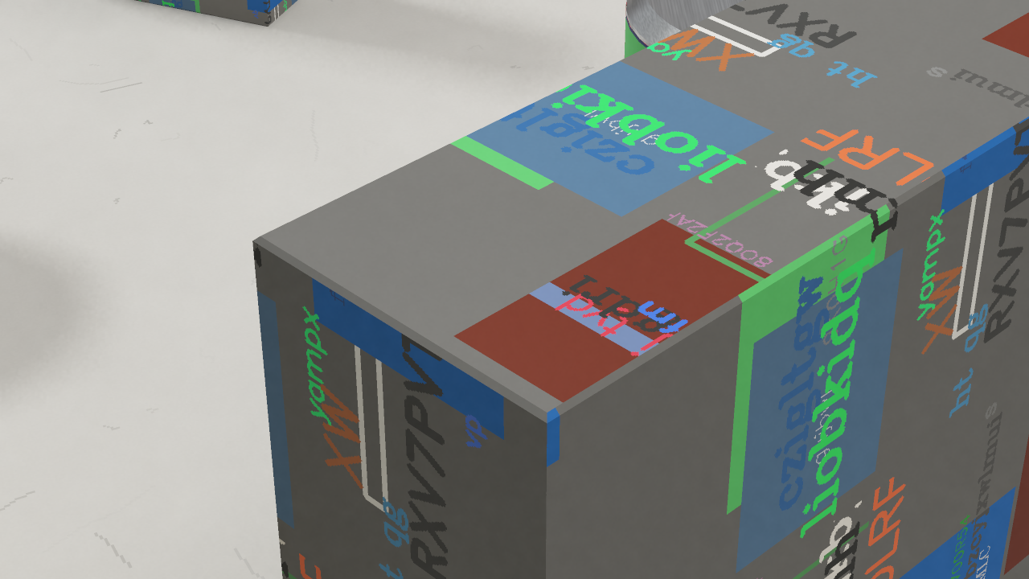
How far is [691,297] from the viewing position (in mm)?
272

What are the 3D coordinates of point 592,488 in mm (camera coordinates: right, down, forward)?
(10, 26, 265)

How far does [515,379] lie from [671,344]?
2.2 centimetres

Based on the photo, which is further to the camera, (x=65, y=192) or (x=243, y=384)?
(x=65, y=192)

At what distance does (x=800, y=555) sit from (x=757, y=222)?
59 mm

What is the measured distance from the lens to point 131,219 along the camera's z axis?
596 mm

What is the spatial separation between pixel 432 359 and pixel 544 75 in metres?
0.412

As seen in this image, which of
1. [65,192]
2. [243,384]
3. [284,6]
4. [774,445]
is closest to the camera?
[774,445]

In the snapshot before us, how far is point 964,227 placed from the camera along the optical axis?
310 millimetres

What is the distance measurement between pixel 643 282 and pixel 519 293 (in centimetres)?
1.7

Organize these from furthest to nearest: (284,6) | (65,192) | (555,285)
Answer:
(284,6) → (65,192) → (555,285)

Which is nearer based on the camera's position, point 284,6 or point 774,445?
point 774,445

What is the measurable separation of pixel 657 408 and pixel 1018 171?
83 millimetres

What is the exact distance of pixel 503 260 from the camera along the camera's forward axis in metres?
0.280

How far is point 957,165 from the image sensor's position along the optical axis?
30.1cm

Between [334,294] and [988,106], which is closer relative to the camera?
[334,294]

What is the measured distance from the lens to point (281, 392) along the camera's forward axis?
29.7 centimetres

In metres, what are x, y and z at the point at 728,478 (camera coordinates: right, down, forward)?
(0.030, 0.027, 0.289)

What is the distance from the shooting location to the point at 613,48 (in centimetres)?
68.3

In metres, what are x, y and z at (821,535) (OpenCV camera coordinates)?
(0.048, 0.038, 0.318)

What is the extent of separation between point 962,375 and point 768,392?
57 mm

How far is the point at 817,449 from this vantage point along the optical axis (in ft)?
1.002

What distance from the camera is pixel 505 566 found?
0.272 metres
